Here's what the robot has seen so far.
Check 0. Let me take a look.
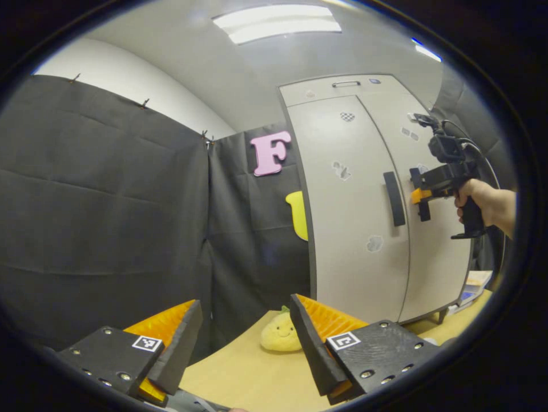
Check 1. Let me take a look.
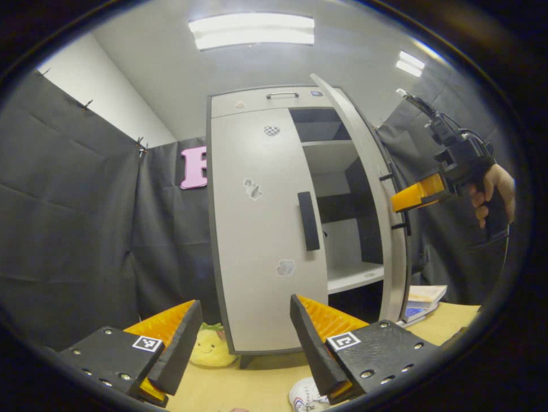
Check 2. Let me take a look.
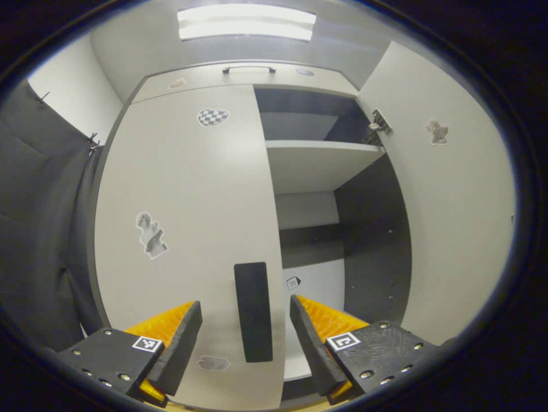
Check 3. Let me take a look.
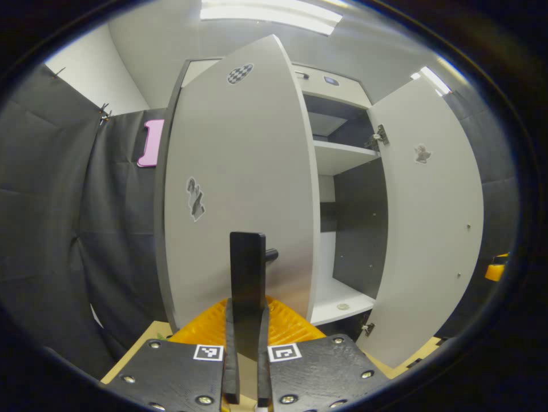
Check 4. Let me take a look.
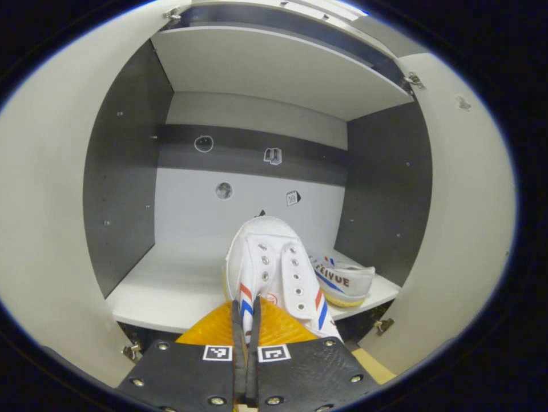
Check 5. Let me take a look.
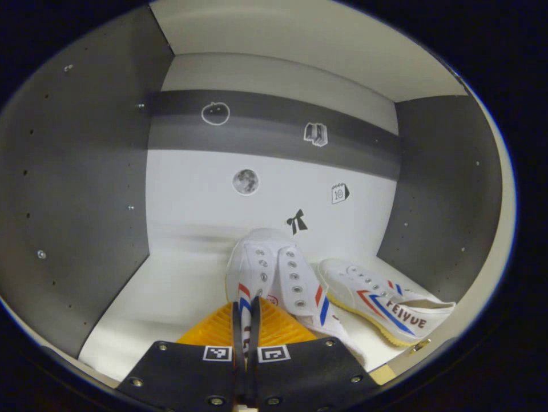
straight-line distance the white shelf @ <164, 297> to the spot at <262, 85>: 40.9 cm
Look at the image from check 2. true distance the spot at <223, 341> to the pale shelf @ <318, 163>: 38.1 cm
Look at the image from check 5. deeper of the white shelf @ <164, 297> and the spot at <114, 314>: the white shelf @ <164, 297>
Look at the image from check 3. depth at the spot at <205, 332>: 5.9 cm
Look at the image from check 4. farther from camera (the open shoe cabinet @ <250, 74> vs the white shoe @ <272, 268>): the open shoe cabinet
